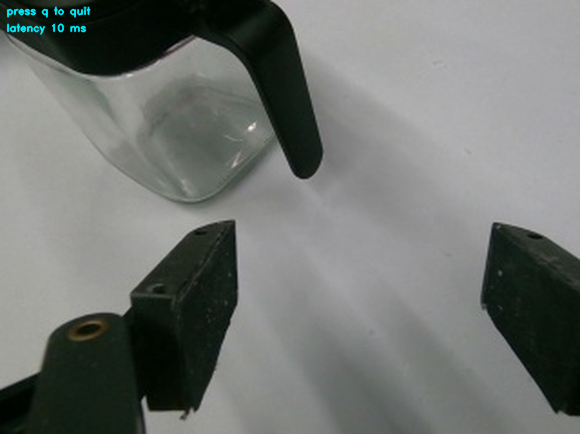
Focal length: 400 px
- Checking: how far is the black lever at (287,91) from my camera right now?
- Looks like 119 mm.
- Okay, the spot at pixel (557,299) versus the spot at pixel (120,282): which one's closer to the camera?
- Pretty sure it's the spot at pixel (557,299).
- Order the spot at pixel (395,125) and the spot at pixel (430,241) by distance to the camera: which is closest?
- Going with the spot at pixel (430,241).
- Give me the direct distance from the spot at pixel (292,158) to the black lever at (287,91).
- I'd say 24 mm.
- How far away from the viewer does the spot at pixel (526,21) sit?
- It's roughly 203 mm from the lens.
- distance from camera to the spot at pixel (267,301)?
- 141 mm, roughly.
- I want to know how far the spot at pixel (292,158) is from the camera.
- The spot at pixel (292,158) sits about 136 mm away.
